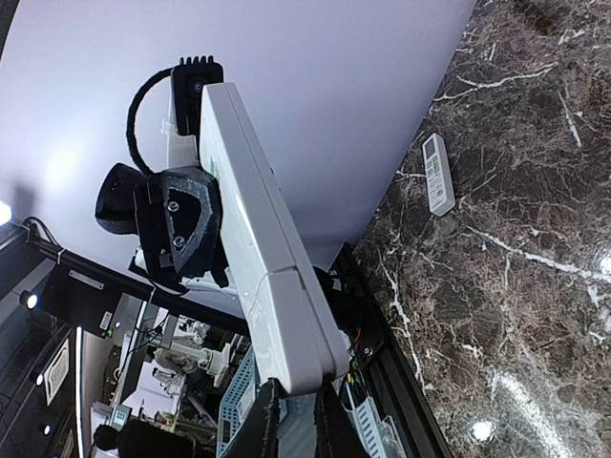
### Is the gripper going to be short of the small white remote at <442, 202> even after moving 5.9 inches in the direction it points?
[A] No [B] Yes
B

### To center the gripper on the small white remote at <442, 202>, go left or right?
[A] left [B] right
B

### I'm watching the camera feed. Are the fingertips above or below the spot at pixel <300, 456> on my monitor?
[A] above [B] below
A

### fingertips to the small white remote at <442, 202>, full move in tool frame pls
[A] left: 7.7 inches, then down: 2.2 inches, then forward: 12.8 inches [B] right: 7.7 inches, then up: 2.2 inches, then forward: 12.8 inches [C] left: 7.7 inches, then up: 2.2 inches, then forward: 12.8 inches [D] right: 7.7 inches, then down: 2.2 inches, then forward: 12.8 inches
D

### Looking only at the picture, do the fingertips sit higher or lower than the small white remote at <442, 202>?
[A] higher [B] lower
B

